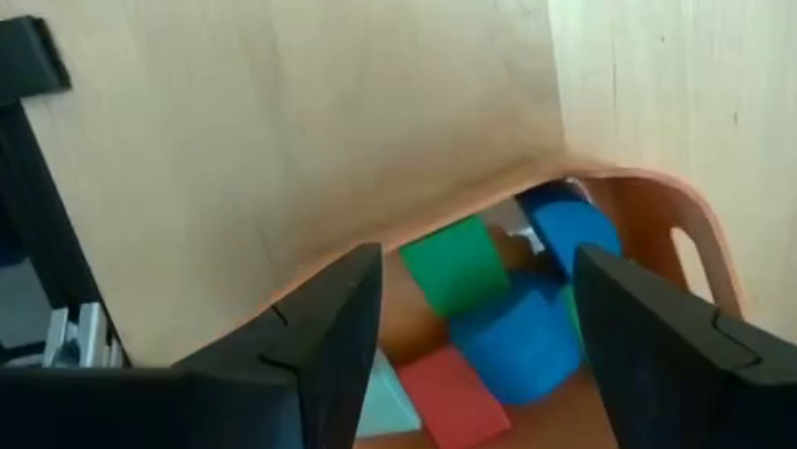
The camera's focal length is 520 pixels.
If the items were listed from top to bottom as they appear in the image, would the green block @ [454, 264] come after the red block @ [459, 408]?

no

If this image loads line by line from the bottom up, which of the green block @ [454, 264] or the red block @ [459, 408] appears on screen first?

the red block

